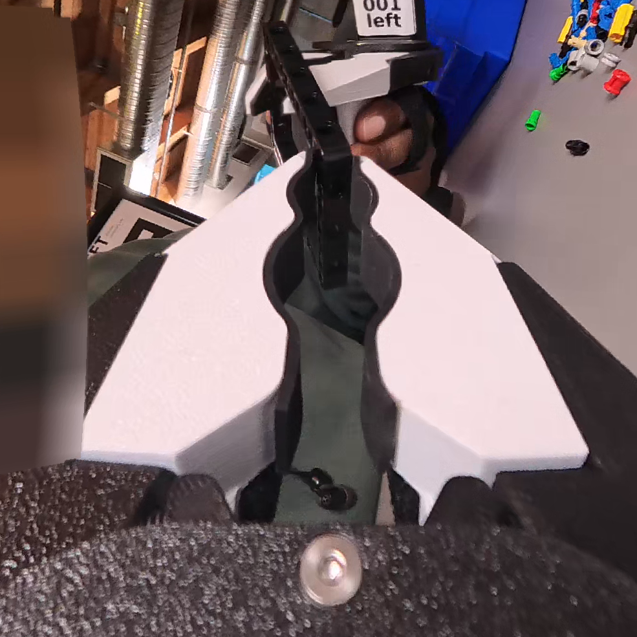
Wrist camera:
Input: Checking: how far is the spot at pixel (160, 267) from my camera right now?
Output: Roughly 94 mm
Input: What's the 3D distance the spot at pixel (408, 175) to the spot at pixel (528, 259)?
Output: Roughly 87 mm
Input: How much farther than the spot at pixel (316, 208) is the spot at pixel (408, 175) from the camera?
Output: Roughly 156 mm
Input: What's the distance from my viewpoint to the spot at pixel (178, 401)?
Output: Roughly 74 mm
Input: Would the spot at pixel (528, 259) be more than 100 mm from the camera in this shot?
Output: Yes
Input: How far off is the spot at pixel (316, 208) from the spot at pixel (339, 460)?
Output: Roughly 243 mm
